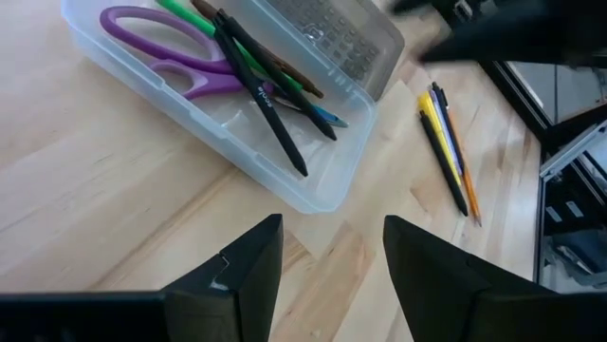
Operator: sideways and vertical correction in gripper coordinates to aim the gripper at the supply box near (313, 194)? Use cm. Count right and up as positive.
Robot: -0.5, -4.5
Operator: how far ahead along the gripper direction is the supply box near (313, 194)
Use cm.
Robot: 13.4
